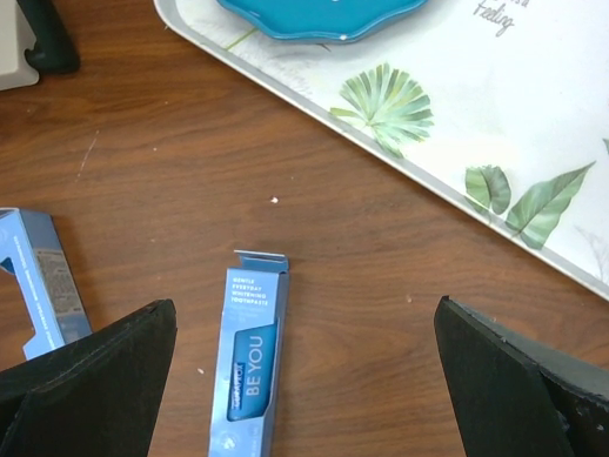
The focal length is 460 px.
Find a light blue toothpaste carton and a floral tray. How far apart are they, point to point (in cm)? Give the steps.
Light blue toothpaste carton: pixel (247, 369), depth: about 31.5 cm
Floral tray: pixel (519, 94), depth: about 31.4 cm
Difference in the image plane: about 26.4 cm
Depth difference = 31.5 - 31.4 = 0.1 cm
Distance = sqrt(difference in the image plane^2 + depth difference^2) = sqrt(26.4^2 + 0.1^2) = 26.4 cm
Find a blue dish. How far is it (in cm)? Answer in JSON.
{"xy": [305, 2], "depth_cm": 32.8}
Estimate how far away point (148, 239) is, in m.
0.358
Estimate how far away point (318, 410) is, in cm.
33.4
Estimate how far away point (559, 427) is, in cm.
7.6
